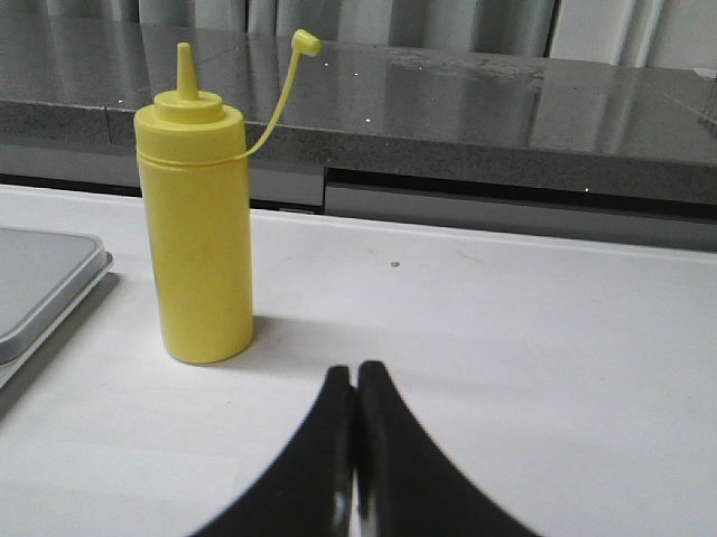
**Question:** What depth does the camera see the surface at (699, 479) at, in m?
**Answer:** 0.311 m

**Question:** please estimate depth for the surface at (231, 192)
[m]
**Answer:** 0.321 m

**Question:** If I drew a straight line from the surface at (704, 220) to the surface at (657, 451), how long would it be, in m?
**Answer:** 0.334 m

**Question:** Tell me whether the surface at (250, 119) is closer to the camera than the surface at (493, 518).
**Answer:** No

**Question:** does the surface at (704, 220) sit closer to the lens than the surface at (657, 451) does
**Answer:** No

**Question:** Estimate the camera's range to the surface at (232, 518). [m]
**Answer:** 0.064 m

